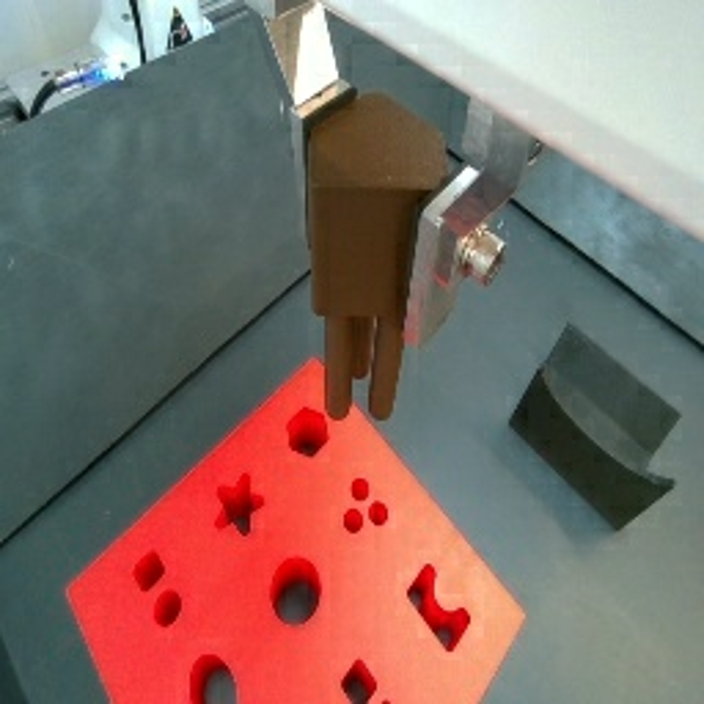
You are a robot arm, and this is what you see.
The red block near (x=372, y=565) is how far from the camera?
approximately 31.6 centimetres
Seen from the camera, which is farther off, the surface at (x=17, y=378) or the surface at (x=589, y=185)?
the surface at (x=589, y=185)
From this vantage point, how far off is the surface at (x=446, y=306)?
approximately 13.8 centimetres
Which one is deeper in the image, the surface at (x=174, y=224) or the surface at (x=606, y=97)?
the surface at (x=174, y=224)
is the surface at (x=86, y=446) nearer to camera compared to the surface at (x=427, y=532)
no
